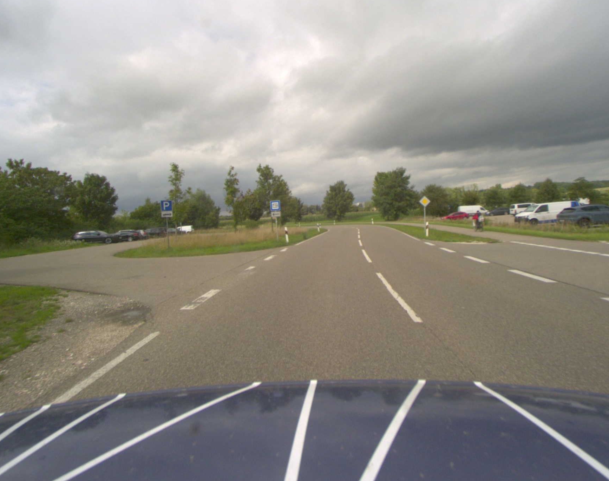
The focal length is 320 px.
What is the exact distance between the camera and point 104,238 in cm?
3523

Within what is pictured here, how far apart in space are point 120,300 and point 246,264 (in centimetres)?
499

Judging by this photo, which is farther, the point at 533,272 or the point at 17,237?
the point at 17,237

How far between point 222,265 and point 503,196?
2570 inches

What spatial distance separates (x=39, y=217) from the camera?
35816mm

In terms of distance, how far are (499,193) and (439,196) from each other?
1360cm

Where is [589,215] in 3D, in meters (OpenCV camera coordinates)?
(19.48, -1.71, 21.09)

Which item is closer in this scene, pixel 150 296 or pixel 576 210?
pixel 150 296

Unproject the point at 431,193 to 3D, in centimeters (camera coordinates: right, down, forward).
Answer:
(3021, -1107, 7384)

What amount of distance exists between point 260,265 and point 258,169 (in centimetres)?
2466

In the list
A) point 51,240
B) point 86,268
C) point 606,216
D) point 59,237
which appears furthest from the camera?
point 59,237

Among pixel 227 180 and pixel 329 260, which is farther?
pixel 227 180

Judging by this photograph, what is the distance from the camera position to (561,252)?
483 inches

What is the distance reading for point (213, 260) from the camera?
14.0m

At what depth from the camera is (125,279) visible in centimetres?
992

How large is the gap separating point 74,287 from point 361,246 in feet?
40.2

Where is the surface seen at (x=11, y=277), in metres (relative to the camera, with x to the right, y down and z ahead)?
(-10.57, 1.32, 12.06)

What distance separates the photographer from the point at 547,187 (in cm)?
6847

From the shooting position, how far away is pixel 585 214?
2109 centimetres

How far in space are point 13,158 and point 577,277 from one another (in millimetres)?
49788

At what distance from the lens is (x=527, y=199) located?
5986 centimetres

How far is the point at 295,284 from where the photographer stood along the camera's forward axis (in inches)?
313

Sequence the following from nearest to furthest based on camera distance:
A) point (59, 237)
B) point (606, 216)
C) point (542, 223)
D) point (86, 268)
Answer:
1. point (86, 268)
2. point (606, 216)
3. point (542, 223)
4. point (59, 237)
